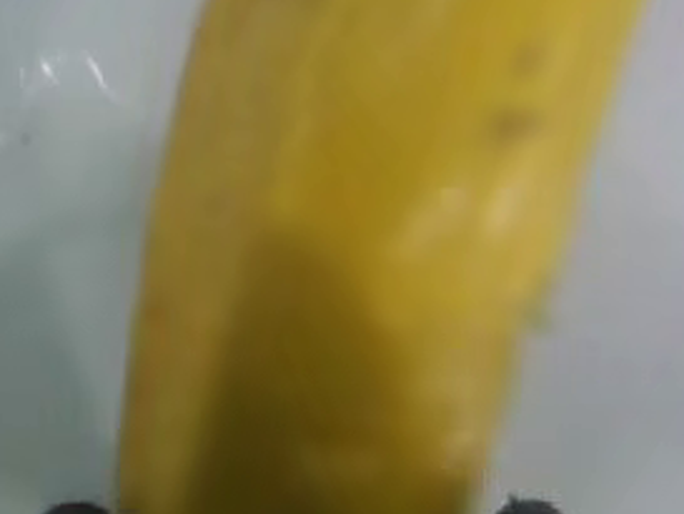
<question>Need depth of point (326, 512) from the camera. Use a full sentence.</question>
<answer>The range from the camera to point (326, 512) is 0.095 m.</answer>
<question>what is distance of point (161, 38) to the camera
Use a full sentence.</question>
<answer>In this image, the depth of point (161, 38) is roughly 0.196 m.</answer>
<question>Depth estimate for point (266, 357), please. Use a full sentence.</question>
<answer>The camera is separated from point (266, 357) by 0.094 m.</answer>
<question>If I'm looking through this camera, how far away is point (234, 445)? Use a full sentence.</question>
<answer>Measured from the camera, point (234, 445) is 0.095 m away.</answer>
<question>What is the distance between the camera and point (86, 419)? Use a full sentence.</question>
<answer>Point (86, 419) sits 0.191 m from the camera.</answer>
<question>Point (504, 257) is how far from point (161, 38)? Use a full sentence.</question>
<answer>The direct distance between point (161, 38) and point (504, 257) works out to 0.115 m.</answer>
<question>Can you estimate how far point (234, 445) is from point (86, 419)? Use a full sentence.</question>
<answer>Going straight from point (86, 419) to point (234, 445) covers 0.102 m.</answer>
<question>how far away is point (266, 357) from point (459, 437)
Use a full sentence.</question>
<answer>Going straight from point (459, 437) to point (266, 357) covers 0.017 m.</answer>
